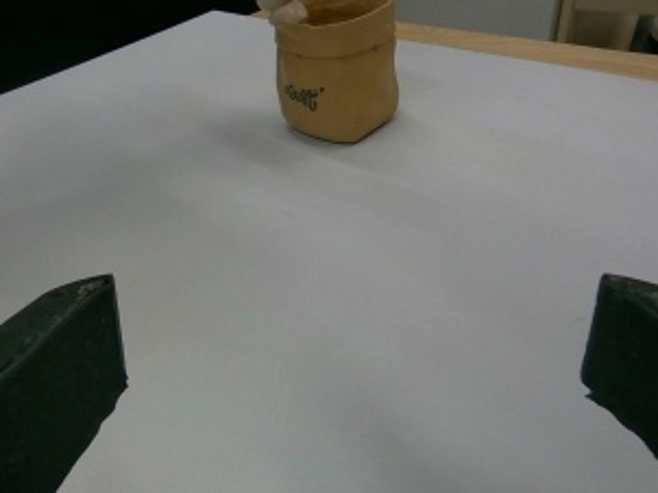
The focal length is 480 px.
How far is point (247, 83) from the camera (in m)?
0.428
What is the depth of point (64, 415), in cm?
7.1
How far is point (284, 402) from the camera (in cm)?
17.8
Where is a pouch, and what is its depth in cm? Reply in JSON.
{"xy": [338, 73], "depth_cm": 28.5}
